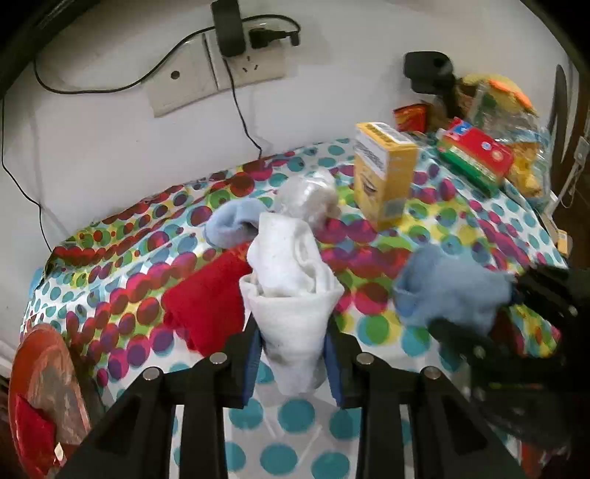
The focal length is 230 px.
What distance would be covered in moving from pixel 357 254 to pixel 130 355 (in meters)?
0.23

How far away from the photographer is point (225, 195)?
0.26m

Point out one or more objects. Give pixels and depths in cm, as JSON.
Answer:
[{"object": "rolled white sock", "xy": [291, 284], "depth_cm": 9.8}, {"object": "dotted tablecloth", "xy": [288, 409], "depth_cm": 12.2}, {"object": "red sock", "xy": [207, 299], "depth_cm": 13.1}, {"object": "crumpled plastic bag", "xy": [306, 197], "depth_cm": 17.7}]

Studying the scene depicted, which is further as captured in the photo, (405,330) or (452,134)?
(452,134)

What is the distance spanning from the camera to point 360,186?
0.652 feet

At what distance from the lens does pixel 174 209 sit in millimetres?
267

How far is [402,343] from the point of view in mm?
137

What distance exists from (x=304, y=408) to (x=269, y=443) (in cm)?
3.4

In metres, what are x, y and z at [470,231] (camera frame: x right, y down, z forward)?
(0.173, -0.022, 0.167)

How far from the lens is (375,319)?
0.499 ft

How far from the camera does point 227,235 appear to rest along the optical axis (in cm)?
16.6

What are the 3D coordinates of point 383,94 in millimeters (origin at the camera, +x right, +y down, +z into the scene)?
(148, -254, 273)

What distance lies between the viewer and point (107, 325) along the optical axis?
17.3 cm

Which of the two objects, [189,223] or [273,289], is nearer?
[273,289]

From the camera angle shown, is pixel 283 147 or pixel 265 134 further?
pixel 283 147

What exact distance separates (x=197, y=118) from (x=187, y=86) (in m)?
0.05

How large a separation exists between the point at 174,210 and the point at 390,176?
25.5 centimetres

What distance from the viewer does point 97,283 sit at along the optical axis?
0.20 m
